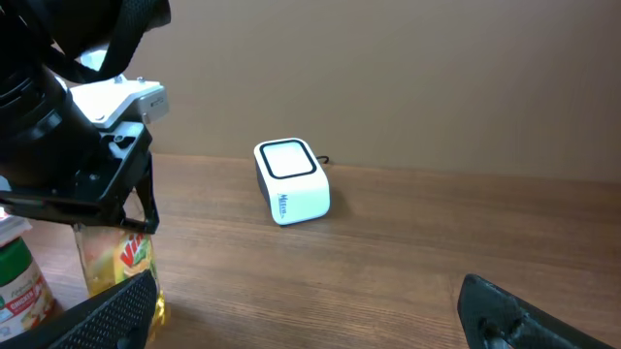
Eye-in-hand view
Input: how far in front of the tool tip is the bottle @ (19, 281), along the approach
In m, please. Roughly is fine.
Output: 0.14 meters along the approach axis.
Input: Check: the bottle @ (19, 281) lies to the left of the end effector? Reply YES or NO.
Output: YES
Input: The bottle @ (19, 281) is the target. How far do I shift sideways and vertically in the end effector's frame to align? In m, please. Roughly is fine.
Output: It's 0.26 meters to the left and 0.14 meters down in the gripper's frame.
